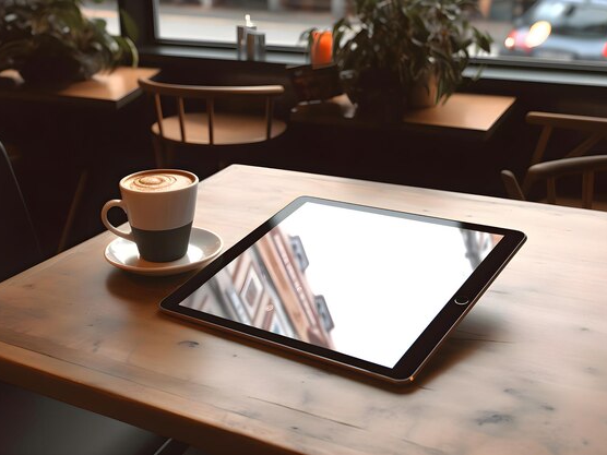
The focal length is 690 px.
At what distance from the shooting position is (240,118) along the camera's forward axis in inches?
117

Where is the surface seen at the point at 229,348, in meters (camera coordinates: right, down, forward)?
(-0.09, 0.14, 0.81)

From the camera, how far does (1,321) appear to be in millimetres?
859

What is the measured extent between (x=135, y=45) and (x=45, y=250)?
1084 millimetres

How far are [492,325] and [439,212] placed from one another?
0.37 meters

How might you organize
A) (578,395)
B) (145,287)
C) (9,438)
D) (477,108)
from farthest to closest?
1. (477,108)
2. (9,438)
3. (145,287)
4. (578,395)

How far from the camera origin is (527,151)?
105 inches

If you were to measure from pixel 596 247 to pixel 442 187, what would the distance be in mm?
1773

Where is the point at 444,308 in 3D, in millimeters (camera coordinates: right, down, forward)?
(170, 97, 835)

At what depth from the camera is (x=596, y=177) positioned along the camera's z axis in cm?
260

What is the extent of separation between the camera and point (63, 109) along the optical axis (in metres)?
2.97

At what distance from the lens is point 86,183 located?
3261 millimetres

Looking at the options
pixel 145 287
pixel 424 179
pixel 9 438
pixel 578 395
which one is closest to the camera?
pixel 578 395

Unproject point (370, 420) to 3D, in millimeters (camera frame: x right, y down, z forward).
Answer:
(66, 190, 684)

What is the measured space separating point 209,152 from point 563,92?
1.34 metres

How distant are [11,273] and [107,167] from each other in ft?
6.62

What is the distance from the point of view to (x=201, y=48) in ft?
10.9

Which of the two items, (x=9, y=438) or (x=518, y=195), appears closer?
(x=9, y=438)

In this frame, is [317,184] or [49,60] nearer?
[317,184]

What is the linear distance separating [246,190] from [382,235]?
14.6 inches

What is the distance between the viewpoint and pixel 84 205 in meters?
3.29

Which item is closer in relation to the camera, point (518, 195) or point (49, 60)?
point (518, 195)

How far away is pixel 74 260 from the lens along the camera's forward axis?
103cm
